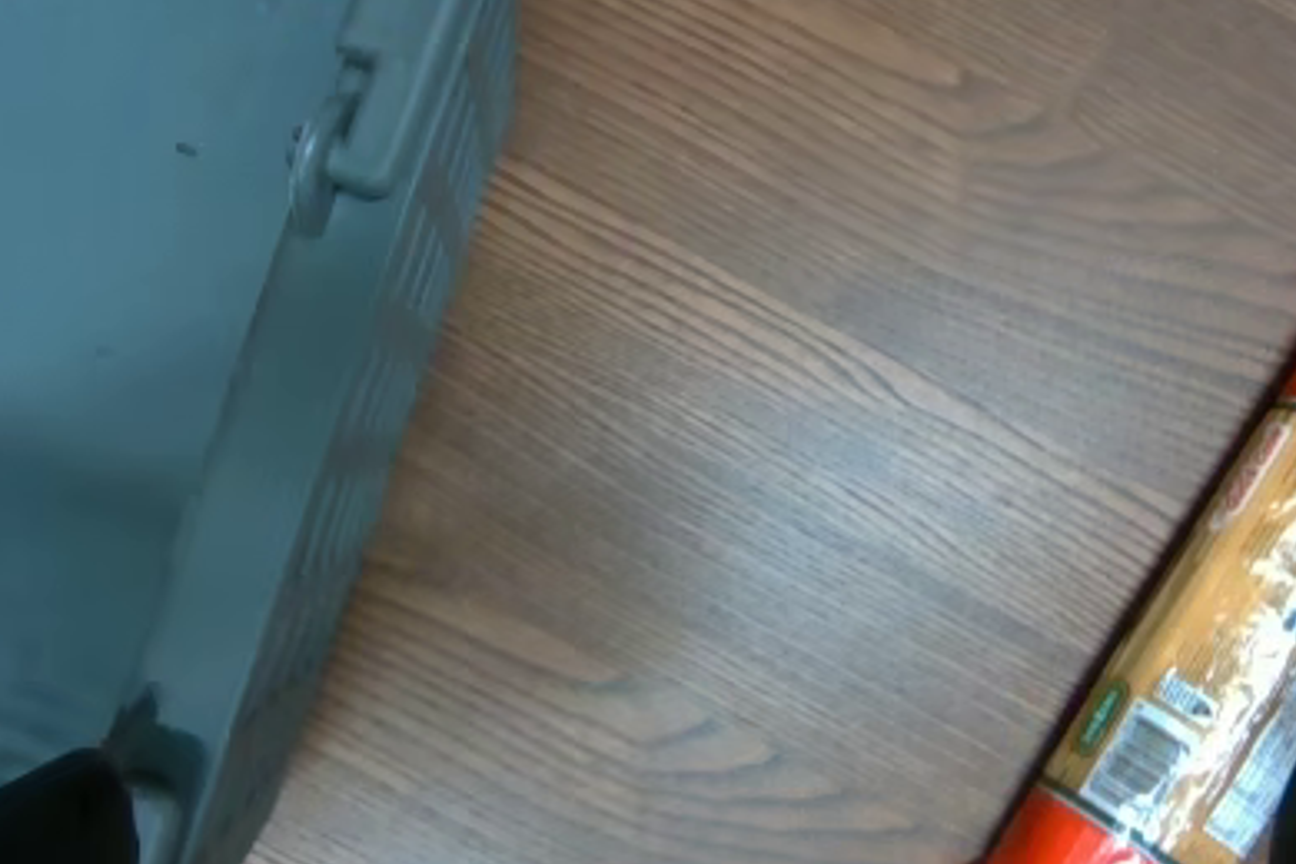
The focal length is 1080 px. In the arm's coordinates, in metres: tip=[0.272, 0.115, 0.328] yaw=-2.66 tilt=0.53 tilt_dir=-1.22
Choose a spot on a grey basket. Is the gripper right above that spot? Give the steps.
Grey basket: pixel (64, 81)
Spot straight below the gripper: (617, 571)
Offset right in the image ≈ -0.217 m
Offset up in the image ≈ 0.187 m
Image right, in the arm's axes = (cos(yaw), sin(yaw)) = (cos(-2.66), sin(-2.66)) = (-0.886, -0.463)
Image up, in the arm's axes = (-sin(yaw), cos(yaw)) = (0.463, -0.886)
Move = offset right · image right + offset up · image up = -0.217 · (-0.886, -0.463) + 0.187 · (0.463, -0.886) = (0.279, -0.065) m
Goal = tip + move = (0.272, 0.115) + (0.279, -0.065) = (0.551, 0.050) m
Distance to move = √(0.279² + (-0.065)²) = 0.286 m
Lined up (within 0.02 m)? 0.286 ≥ 0.02, so no
